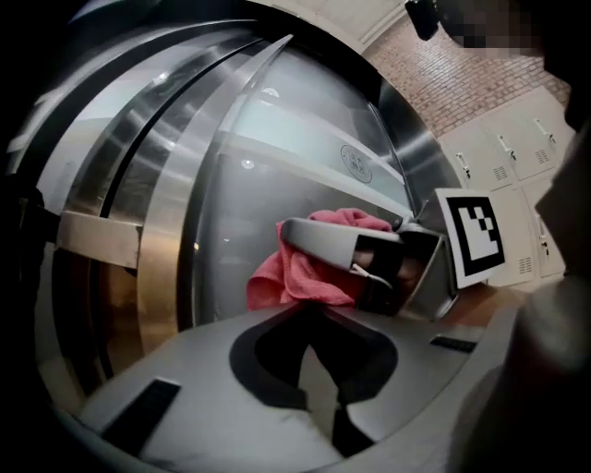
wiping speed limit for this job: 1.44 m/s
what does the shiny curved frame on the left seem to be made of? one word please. metal
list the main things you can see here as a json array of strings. ["pink-red cloth", "glass panel", "shiny metal frame", "grey gripper", "black and white square marker", "pale locker-like doors", "brick-patterned surface"]
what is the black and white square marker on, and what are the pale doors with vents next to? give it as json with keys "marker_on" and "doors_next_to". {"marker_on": "a grey gripper-like device", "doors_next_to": "a brick-patterned surface"}
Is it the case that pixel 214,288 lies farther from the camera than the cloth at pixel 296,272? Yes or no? Yes.
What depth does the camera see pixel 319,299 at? 10.1 cm.
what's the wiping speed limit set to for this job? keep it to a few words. 1.44 m/s
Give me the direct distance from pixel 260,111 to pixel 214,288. 32.7 cm.
